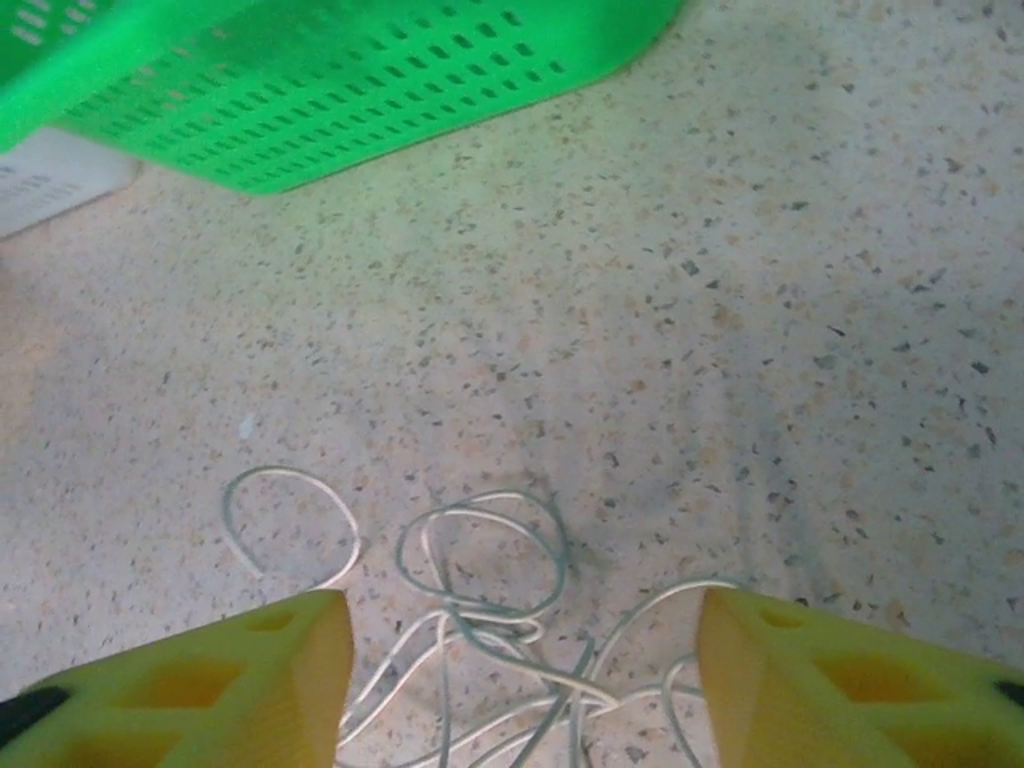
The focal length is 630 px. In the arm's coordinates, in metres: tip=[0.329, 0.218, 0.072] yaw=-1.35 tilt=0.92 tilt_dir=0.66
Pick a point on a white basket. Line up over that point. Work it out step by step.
White basket: at (55, 172)
Spot straight below the gripper: (649, 619)
Offset right in the picture ≈ -0.262 m
Offset up in the picture ≈ 0.200 m
Picture right, in the arm's axes = (cos(yaw), sin(yaw)) = (cos(-1.35), sin(-1.35)) = (0.219, -0.976)
Picture up, in the arm's axes = (-sin(yaw), cos(yaw)) = (0.976, 0.219)
Move = offset right × picture right + offset up × picture up = -0.262 × (0.219, -0.976) + 0.200 × (0.976, 0.219) = (0.138, 0.300) m
Goal = tip + move = (0.329, 0.218) + (0.138, 0.300) = (0.467, 0.518) m
Distance to move = √(0.138² + 0.300²) = 0.330 m
Lined up before the move (within 0.02 m)? 0.330 ≥ 0.02, so no
